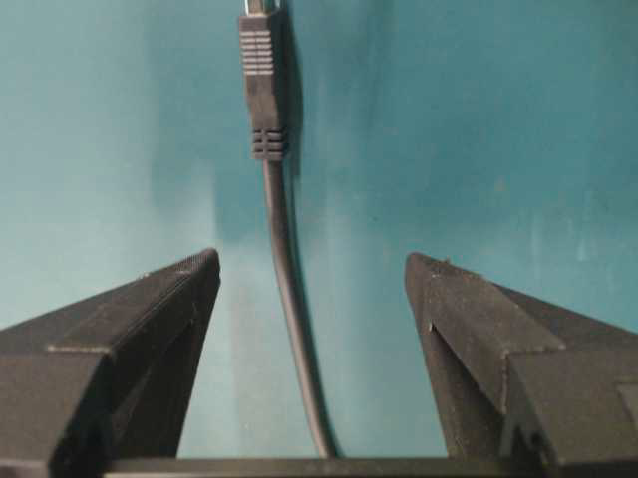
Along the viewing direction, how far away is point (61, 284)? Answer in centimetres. I'd say 18.6 centimetres.
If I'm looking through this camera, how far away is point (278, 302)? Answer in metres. About 0.187 metres from the camera.
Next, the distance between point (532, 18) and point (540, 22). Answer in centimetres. I'd say 0.2 centimetres.
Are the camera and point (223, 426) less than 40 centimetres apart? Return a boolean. True
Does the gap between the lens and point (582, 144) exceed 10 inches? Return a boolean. False
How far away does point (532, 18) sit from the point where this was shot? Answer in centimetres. Its depth is about 15.6 centimetres.
